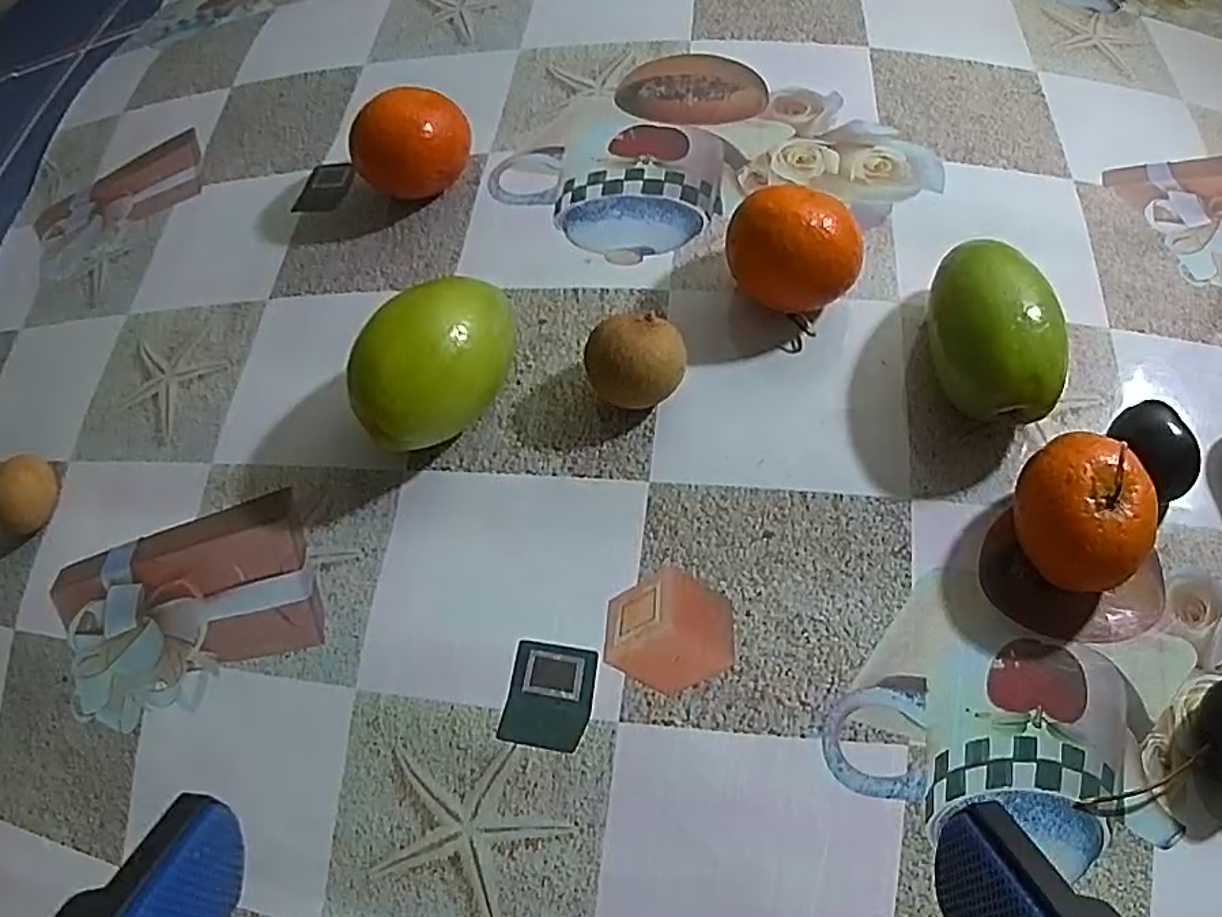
Operator: 1.1 cm of clearance, enough for the small brown fruit seen at (632,357)? Answer yes or no.
Robot: No.
Operator: Looking at this photo, what's the depth of the large green fruit seen at (994,308) (cm)? Use a full sentence.
Robot: The distance between the camera and the large green fruit seen at (994,308) comes out to 17.4 cm.
Operator: What's the z-distance of the small brown fruit seen at (632,357) from the camera (cm)? Use a full sentence.
Robot: The camera sees the small brown fruit seen at (632,357) at a depth of 19.8 cm.
